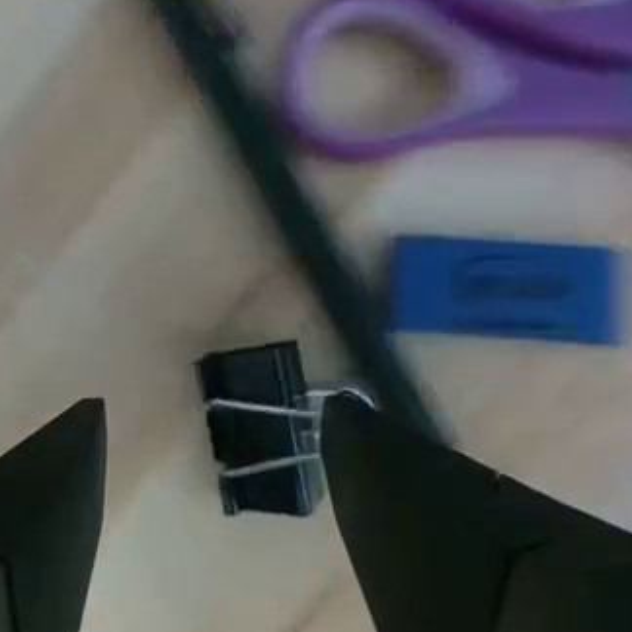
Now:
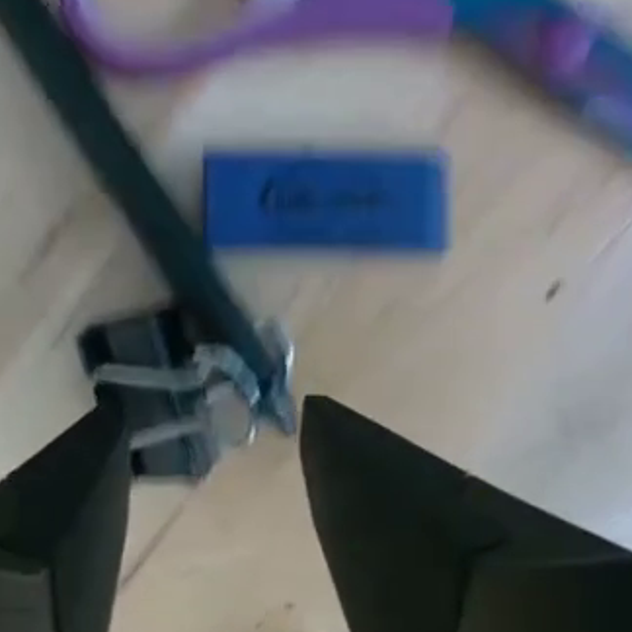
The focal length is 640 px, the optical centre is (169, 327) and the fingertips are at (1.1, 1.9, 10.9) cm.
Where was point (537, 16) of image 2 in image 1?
out of view
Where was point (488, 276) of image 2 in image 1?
out of view
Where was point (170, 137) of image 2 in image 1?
[364, 217]
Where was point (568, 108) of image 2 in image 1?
out of view
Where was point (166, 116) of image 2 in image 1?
[362, 197]
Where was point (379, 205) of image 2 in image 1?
[559, 291]
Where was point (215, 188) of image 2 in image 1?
[404, 267]
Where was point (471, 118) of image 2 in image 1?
out of view
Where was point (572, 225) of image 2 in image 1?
out of view
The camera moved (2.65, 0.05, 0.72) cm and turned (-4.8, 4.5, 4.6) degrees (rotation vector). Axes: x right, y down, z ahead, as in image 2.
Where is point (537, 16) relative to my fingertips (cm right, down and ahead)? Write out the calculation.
In image 1: out of view, so can't triangulate
Depth by eye ≈ 11.9 cm
Right of the camera = (x − centre x) × depth ÷ focal length = (537 − 169) × 11.9 ÷ 640 = 6.8 cm
Down from the camera = (y − centre y) × depth ÷ focal length = (16 − 327) × 11.9 ÷ 640 = -5.8 cm
From the fingertips = (right, down, depth) − fingertips = (6.8, -5.8, 11.9) − (1.1, 1.9, 10.9) = (5.7, -7.7, 1.0) cm
If I closed now, would that point be between the fingertips? no
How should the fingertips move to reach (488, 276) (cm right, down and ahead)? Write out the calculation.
In image 1: out of view, so can't triangulate
Depth by eye ≈ 12.9 cm
Right of the camera = (x − centre x) × depth ÷ focal length = (488 − 169) × 12.9 ÷ 640 = 6.4 cm
Down from the camera = (y − centre y) × depth ÷ focal length = (276 − 327) × 12.9 ÷ 640 = -1.0 cm
From the fingertips = (right, down, depth) − fingertips = (6.4, -1.0, 12.9) − (1.1, 1.9, 10.9) = (5.3, -2.9, 2.0) cm
If I closed now, would that point be between the fingertips? no
